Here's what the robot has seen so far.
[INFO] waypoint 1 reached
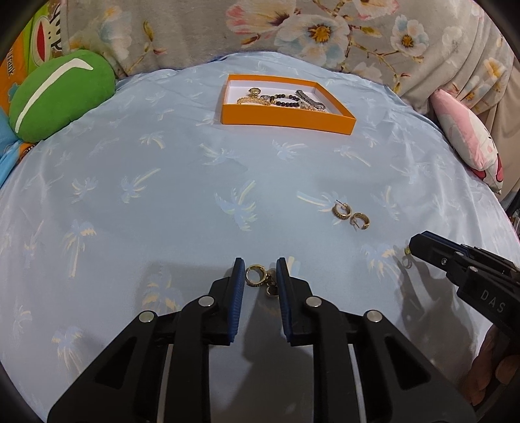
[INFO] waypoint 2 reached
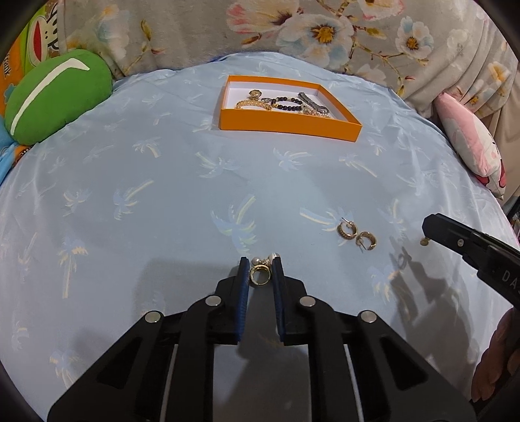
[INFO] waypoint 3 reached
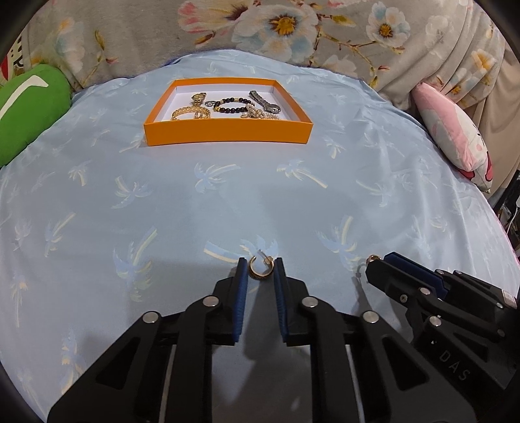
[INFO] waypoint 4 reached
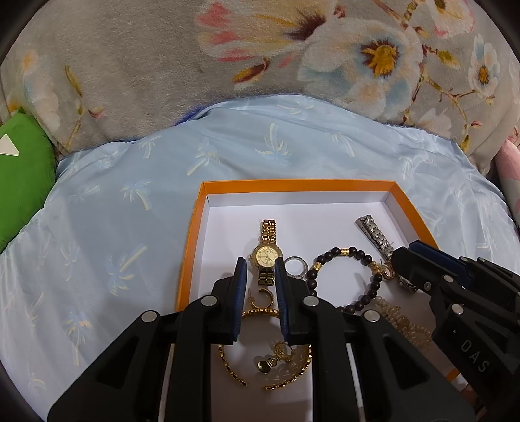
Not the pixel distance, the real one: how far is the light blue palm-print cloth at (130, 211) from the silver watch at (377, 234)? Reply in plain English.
I get 24.4 cm.
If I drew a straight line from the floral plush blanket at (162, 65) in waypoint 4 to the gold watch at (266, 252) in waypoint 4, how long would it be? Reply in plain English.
27.4 cm
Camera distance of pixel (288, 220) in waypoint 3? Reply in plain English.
Roughly 16.1 cm.
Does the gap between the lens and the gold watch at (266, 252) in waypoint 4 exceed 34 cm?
No.
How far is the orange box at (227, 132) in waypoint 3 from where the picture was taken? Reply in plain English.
That's 21.7 cm.
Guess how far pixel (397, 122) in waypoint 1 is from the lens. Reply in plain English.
The depth is 40.0 cm.
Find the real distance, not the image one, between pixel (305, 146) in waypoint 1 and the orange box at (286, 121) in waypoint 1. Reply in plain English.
Around 5.5 cm.
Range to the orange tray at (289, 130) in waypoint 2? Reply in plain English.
About 25.5 cm.
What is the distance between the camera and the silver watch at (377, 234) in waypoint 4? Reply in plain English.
Its depth is about 16.3 cm.
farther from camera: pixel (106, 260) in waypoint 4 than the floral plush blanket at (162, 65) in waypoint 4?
No.
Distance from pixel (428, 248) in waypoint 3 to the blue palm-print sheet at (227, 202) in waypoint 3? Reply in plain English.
Around 22.0 cm, point to point.
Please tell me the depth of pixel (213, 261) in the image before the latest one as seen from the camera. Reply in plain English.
13.0 cm or so.
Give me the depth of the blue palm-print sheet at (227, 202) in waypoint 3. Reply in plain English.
Roughly 16.5 cm.
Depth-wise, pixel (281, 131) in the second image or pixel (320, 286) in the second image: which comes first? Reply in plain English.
That's pixel (320, 286) in the second image.
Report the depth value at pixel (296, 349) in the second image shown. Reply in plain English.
Maybe 9.7 cm.
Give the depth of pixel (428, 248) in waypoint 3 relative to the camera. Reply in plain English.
Around 15.9 cm.
